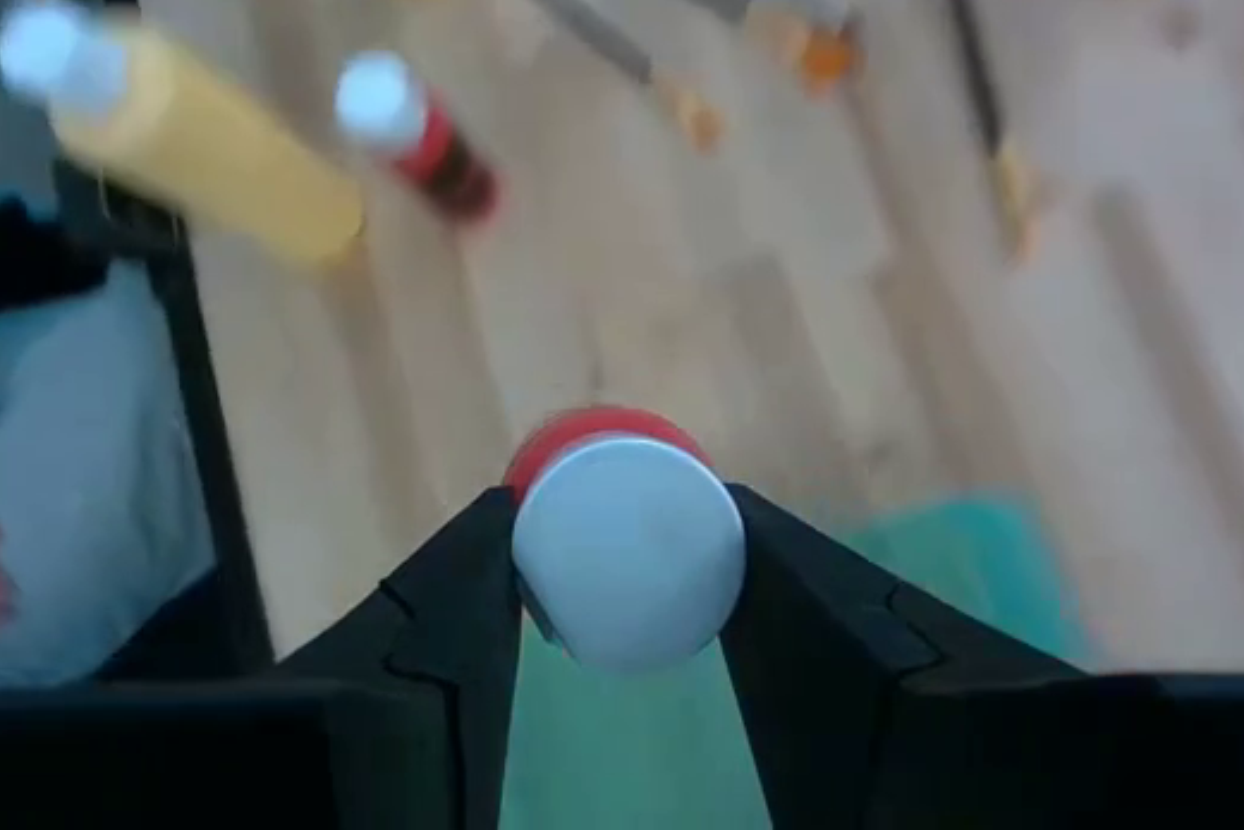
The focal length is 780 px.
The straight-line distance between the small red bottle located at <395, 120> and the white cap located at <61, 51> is 100 millimetres.
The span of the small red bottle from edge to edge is 30 millimetres.
